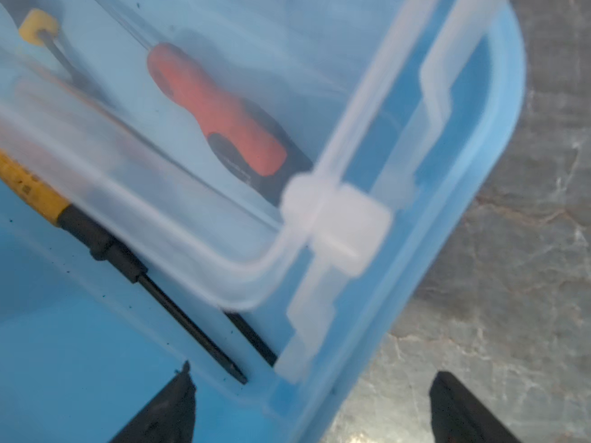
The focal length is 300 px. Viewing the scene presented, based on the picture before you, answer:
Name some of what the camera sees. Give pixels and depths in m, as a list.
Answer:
- orange-handled screwdriver (217,112): 0.128 m

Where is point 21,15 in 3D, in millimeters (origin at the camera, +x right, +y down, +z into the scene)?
(-123, -87, 140)

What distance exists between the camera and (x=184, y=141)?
13.3cm

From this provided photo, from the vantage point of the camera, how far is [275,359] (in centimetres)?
13.7

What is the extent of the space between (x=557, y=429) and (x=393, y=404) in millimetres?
61

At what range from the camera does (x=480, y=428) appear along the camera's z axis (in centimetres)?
6.9

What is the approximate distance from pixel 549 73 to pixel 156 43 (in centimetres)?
15.5

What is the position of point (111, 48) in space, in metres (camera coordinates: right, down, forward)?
(-0.080, -0.070, 0.134)

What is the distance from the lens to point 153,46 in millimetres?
130

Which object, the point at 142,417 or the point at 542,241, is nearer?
the point at 142,417

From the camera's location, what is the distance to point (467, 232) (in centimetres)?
11.7

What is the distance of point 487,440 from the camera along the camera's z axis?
67 mm

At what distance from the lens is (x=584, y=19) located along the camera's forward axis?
0.342 feet

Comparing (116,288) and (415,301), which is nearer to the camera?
(415,301)

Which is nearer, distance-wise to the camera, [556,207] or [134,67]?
[556,207]

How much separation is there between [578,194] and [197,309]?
16.1 centimetres

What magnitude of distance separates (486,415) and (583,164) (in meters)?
0.093

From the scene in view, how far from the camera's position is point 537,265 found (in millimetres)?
112
